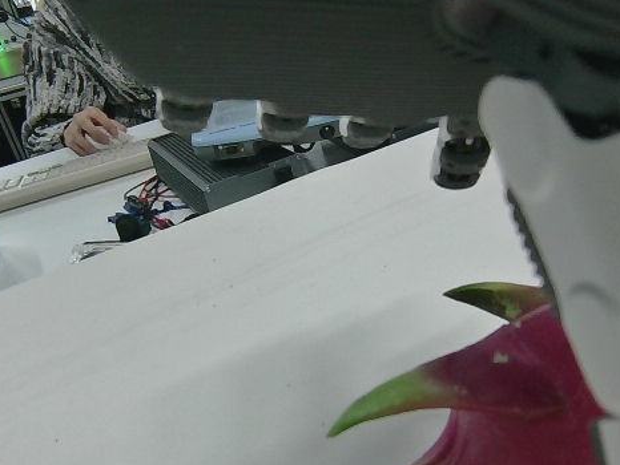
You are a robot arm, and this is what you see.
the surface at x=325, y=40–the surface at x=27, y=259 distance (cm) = 73.0
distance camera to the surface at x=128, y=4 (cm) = 7.8
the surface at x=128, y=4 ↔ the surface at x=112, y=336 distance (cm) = 35.2
